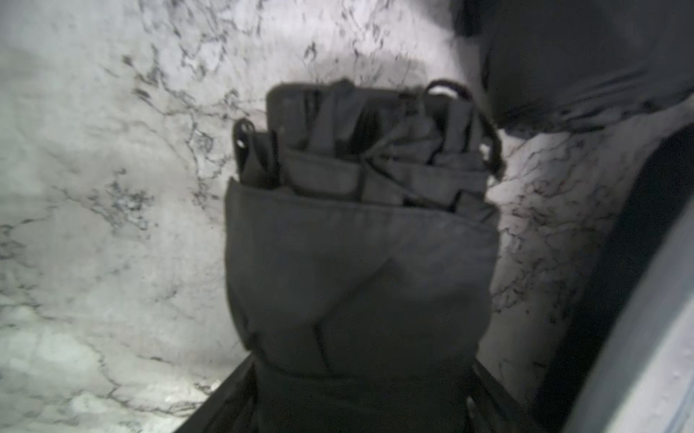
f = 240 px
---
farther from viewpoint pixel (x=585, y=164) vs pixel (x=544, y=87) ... pixel (x=585, y=164)
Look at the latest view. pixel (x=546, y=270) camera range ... 10 centimetres
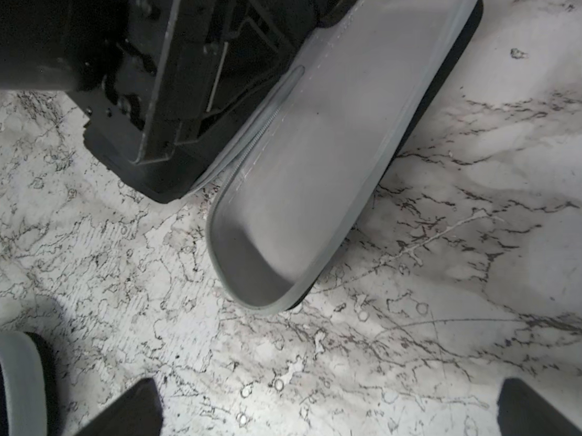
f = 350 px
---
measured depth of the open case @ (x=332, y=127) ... 20 centimetres
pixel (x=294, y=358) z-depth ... 19 centimetres
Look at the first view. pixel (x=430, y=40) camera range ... 8 centimetres
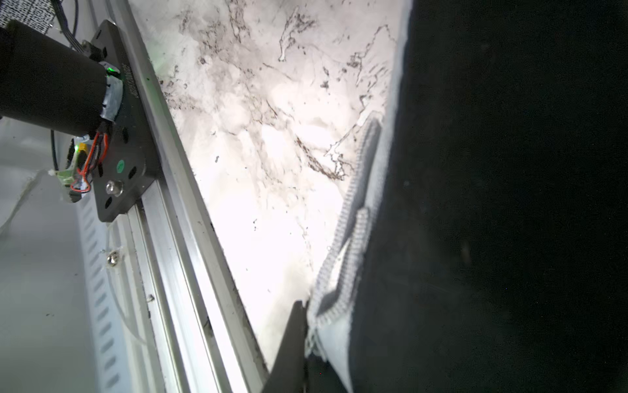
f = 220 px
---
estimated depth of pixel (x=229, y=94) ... 15 centimetres
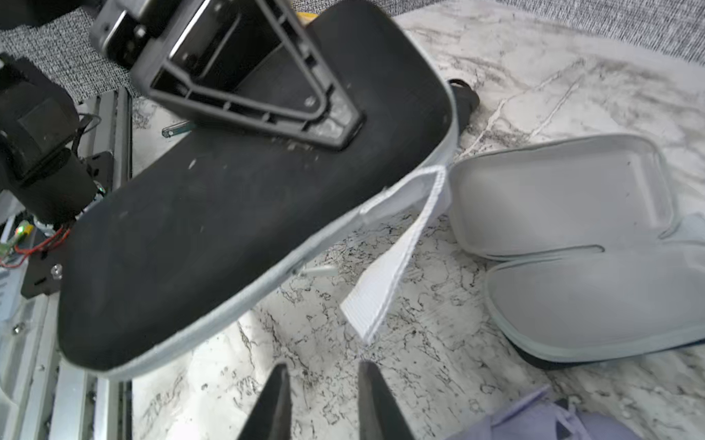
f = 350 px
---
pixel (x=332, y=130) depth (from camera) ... 12 centimetres
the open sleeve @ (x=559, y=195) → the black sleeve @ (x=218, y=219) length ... 33 centimetres
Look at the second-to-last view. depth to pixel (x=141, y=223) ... 17 centimetres
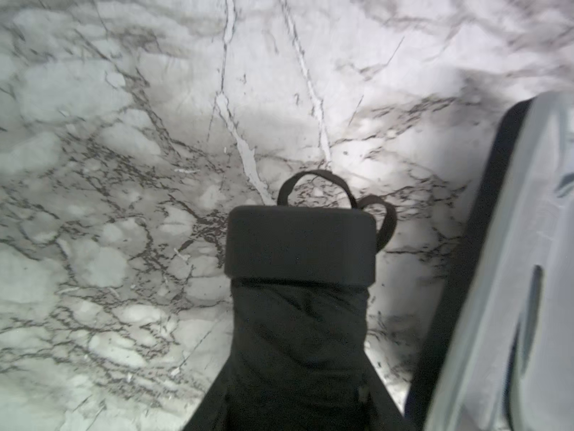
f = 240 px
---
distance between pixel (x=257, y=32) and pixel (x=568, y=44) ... 22 centimetres
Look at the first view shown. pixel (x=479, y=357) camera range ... 11 centimetres
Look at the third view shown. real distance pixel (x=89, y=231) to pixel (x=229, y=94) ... 19 centimetres
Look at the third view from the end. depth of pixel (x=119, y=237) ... 18 centimetres
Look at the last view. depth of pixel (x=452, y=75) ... 16 centimetres
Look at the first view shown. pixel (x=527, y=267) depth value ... 10 centimetres
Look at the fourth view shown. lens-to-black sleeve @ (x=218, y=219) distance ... 12 centimetres
